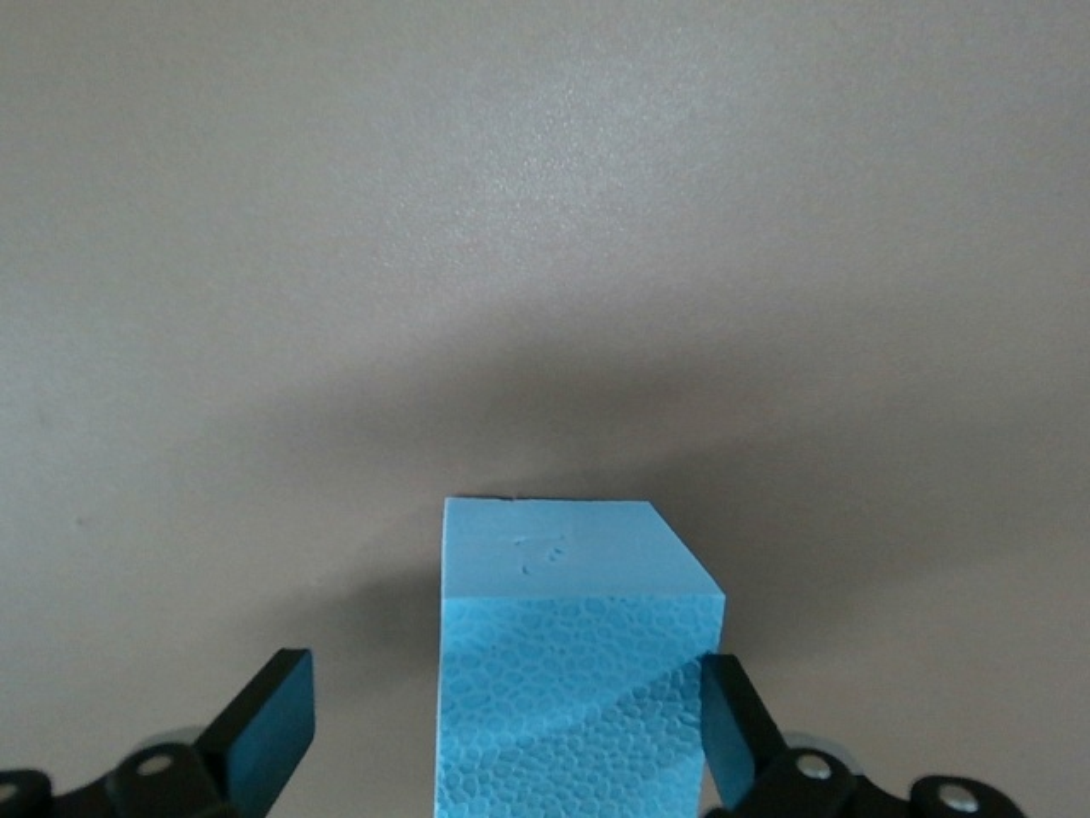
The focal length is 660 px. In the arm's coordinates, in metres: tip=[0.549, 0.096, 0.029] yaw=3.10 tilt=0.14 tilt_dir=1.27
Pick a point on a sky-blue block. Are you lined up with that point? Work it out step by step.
Sky-blue block: at (585, 614)
Where the gripper would land: (508, 666)
Error right in the image ≈ 0.019 m
Error up in the image ≈ 0.025 m
Image right, in the arm's axes = (cos(yaw), sin(yaw)) = (cos(3.10), sin(3.10)) = (-0.999, 0.042)
Image up, in the arm's axes = (-sin(yaw), cos(yaw)) = (-0.042, -0.999)
Move = error right * image right + error up * image up = 0.019 * (-0.999, 0.042) + 0.025 * (-0.042, -0.999) = (-0.020, -0.024) m
Goal = tip + move = (0.549, 0.096) + (-0.020, -0.024) = (0.529, 0.072) m
Distance to move = sqrt((-0.020)^2 + (-0.024)^2) = 0.031 m
Lined up (within 0.02 m)? 0.031 >= 0.02, so no
